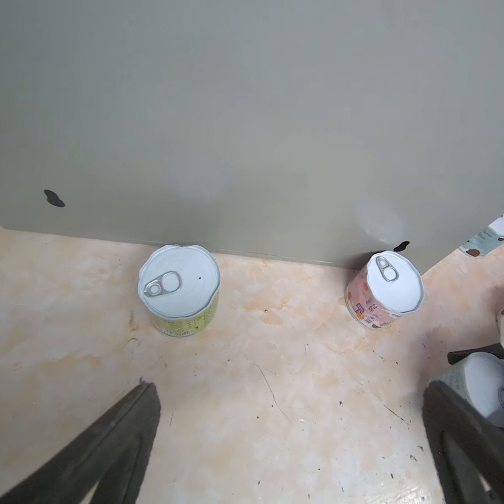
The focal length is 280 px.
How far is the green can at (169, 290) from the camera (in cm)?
25.2
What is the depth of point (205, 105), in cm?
19.7
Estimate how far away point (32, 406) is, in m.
0.24
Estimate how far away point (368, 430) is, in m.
0.30
